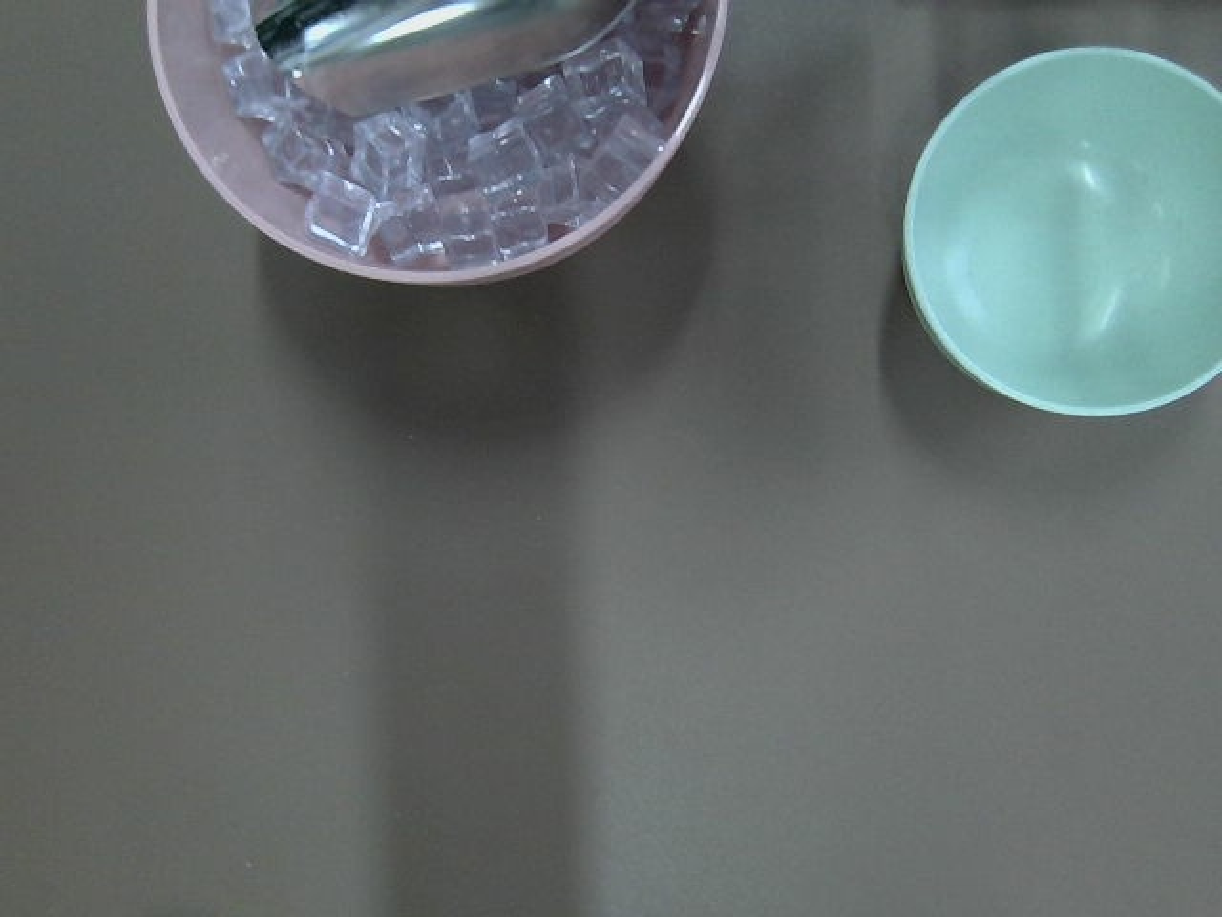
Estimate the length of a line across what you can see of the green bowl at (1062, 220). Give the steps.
Real size ≈ 13.2 cm
Edge pixels: (1062, 50), (1062, 411)
Apparent size = 411 − 50 = 361 px
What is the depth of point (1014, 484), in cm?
37.1
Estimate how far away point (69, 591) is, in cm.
39.5
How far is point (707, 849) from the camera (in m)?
0.376
